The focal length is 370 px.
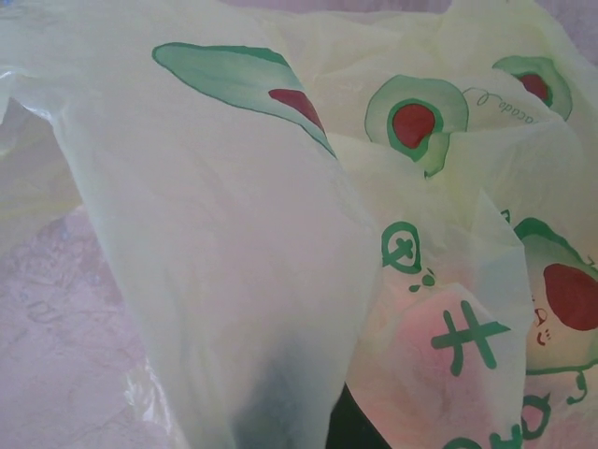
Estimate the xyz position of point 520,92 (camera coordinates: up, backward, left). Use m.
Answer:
(0.075, -0.211, -0.130)

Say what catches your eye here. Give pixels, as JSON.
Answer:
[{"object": "film", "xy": [234, 234]}, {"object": "pinkish fruit", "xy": [448, 374]}]

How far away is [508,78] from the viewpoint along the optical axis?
0.216 meters

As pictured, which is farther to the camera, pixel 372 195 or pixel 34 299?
pixel 34 299

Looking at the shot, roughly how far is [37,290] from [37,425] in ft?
0.400

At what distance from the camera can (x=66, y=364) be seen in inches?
13.02

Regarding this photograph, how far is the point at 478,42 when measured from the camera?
227 mm

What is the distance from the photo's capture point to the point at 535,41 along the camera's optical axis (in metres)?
0.216

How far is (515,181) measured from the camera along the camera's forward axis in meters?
0.197

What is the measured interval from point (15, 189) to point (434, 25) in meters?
0.437

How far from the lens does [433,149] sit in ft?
0.729

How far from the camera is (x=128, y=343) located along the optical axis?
30.9cm

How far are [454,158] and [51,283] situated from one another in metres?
0.371

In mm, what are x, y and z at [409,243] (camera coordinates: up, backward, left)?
(-12, -214, -66)

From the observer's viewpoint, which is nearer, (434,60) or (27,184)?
(434,60)

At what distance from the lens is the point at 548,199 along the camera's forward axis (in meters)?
0.191

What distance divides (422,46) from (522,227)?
5.28 inches

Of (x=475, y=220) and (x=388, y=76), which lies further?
(x=388, y=76)
